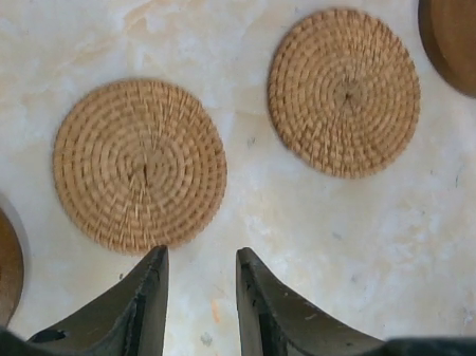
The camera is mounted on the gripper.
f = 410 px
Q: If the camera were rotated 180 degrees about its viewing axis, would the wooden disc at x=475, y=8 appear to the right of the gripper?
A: No.
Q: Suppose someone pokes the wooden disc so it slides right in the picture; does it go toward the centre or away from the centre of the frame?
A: Away from the centre.
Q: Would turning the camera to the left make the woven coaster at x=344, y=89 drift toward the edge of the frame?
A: Yes.
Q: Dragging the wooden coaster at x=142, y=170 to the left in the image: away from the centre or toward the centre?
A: Away from the centre.
